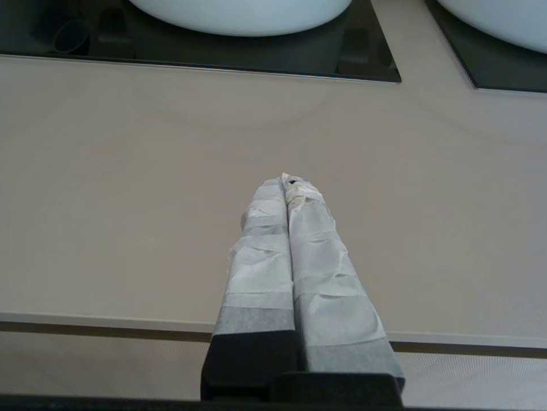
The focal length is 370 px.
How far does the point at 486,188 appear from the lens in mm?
287

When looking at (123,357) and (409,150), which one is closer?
(123,357)

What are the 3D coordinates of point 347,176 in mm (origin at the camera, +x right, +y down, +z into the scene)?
(56, -22, 283)

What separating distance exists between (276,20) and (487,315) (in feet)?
1.076

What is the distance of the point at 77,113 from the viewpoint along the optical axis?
0.301 metres

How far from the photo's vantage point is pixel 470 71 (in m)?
0.379

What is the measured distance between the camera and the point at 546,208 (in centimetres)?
28.0

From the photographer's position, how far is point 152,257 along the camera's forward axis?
227 mm

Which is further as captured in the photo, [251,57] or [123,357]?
[251,57]

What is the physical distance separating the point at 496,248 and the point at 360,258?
96 mm

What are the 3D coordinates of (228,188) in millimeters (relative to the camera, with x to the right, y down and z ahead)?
(-33, -13, 266)

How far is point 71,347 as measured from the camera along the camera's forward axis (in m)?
0.197

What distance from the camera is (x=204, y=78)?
0.343 meters

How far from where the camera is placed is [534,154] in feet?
1.035

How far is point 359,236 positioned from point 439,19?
338 mm

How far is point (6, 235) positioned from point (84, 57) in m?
0.201

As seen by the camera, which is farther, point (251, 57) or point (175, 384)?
point (251, 57)

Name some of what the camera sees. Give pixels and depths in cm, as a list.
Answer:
- bare beige desk [59, 200]: 24.6 cm
